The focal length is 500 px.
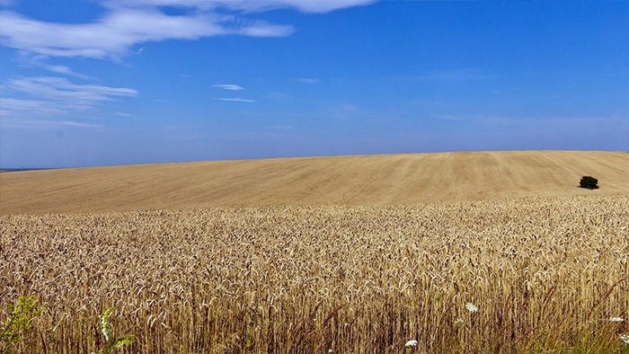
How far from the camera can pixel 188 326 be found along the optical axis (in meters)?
5.24

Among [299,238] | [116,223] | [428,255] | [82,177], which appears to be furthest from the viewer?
[82,177]

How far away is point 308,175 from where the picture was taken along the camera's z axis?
4638 cm

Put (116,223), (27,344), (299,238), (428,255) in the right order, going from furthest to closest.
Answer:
(116,223), (299,238), (428,255), (27,344)

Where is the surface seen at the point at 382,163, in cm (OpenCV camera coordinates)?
(716, -138, 5238)

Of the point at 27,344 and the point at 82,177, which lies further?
the point at 82,177

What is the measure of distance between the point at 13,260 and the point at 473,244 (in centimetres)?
837

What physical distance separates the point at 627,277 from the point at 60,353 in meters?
6.55

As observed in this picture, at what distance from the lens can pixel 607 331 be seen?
5207 mm

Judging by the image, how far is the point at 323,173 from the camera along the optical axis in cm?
4719

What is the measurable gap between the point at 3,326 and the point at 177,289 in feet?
5.90

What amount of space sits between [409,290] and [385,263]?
187 centimetres

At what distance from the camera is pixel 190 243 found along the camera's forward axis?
11570mm

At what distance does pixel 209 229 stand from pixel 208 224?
184 centimetres

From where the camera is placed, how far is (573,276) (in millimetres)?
6527

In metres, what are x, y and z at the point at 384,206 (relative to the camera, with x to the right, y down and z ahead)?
(3.65, 1.53, 25.97)

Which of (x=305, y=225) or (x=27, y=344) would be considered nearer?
(x=27, y=344)

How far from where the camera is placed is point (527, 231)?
11.3 metres

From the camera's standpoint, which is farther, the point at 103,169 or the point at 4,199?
the point at 103,169

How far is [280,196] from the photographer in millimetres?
36406

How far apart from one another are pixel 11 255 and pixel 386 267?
24.2ft

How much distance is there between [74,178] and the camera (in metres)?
48.4

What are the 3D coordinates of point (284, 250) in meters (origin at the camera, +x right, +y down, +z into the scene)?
(-0.55, 1.34, 9.11)
